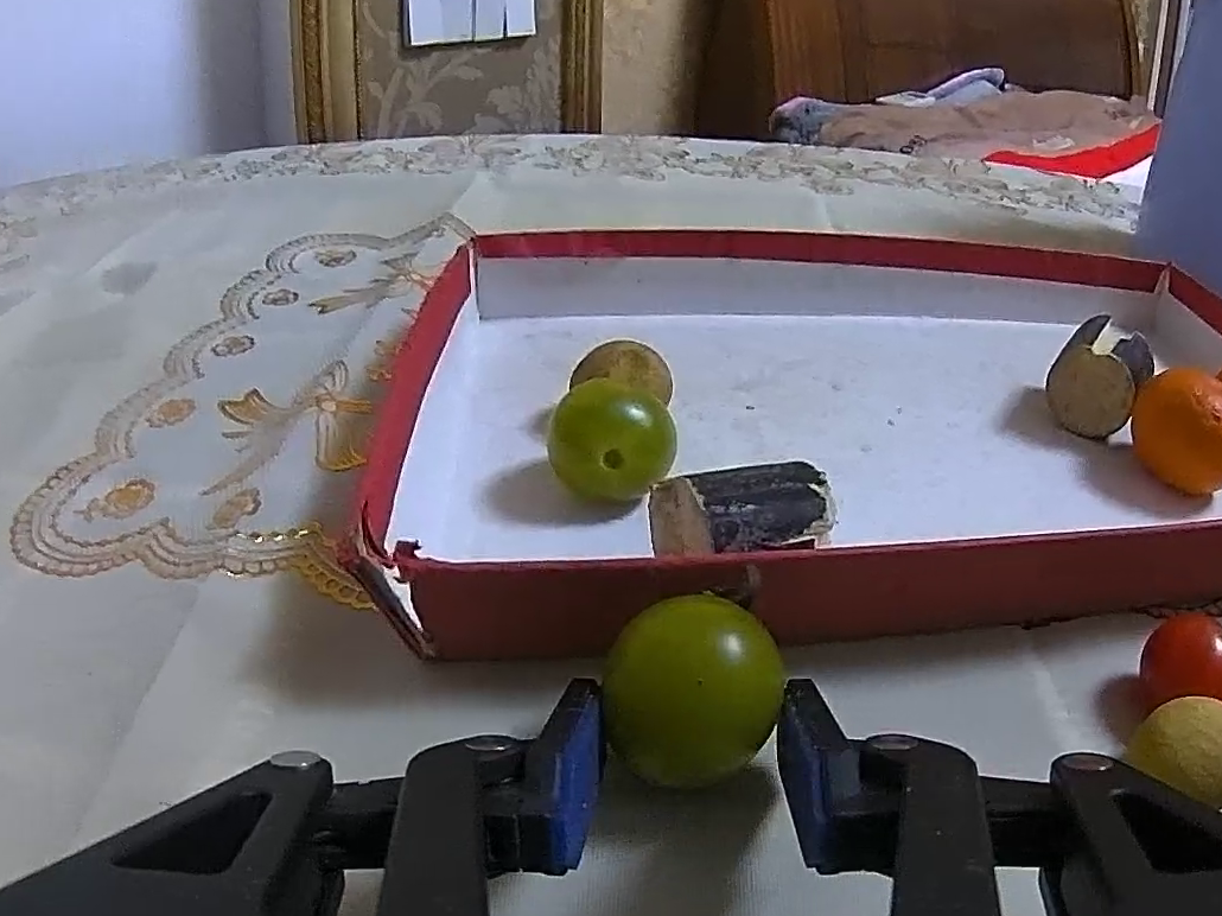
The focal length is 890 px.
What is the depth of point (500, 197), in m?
0.479
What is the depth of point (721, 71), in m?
1.211
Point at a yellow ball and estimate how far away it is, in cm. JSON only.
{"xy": [1196, 745], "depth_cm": 15.5}
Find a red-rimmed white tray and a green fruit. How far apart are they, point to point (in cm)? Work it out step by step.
Red-rimmed white tray: pixel (892, 364), depth ≈ 32.4 cm
Green fruit: pixel (695, 675), depth ≈ 14.0 cm
Difference in the image plane ≈ 10.7 cm
Depth difference = 32.4 - 14.0 = 18.4 cm
Total distance = √(difference in the image plane² + depth difference²) = √(10.7² + 18.4²) = 21.3 cm
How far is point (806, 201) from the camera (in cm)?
50.9
